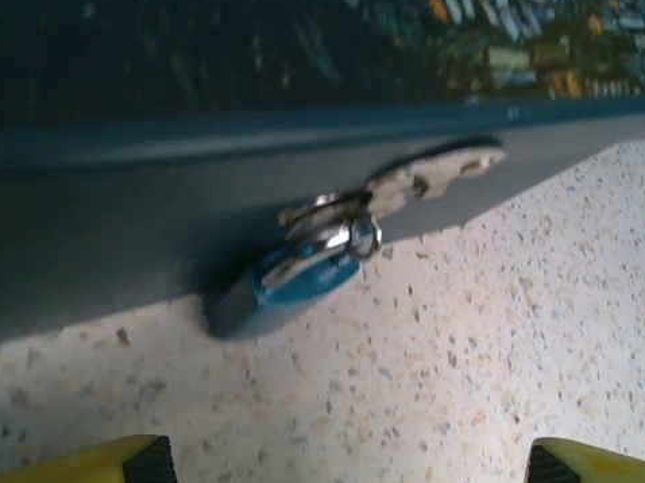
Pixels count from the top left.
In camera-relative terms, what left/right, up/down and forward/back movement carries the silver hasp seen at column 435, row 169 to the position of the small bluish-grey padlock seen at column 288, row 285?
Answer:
Left: 2.1 centimeters, then down: 1.5 centimeters, then forward: 2.6 centimeters.
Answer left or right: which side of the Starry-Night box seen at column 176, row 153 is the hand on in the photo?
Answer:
Right.
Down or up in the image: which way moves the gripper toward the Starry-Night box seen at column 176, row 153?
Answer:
Up.
